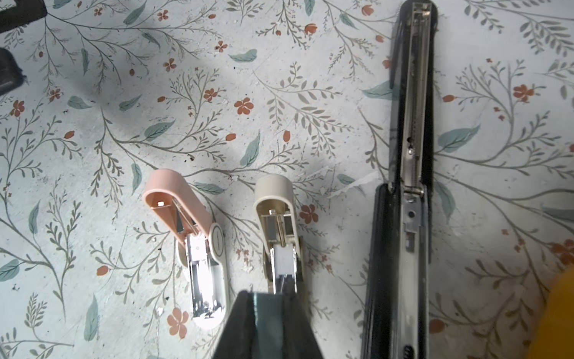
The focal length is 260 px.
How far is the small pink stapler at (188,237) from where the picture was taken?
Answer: approximately 18.6 centimetres
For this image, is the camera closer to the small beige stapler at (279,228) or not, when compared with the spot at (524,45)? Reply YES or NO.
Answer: YES
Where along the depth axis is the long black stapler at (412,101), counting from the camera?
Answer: approximately 18.3 centimetres
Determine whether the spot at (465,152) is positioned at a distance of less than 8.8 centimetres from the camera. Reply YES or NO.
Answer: NO
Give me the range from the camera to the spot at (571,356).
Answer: approximately 13.3 centimetres
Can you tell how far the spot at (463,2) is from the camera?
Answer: approximately 22.4 centimetres
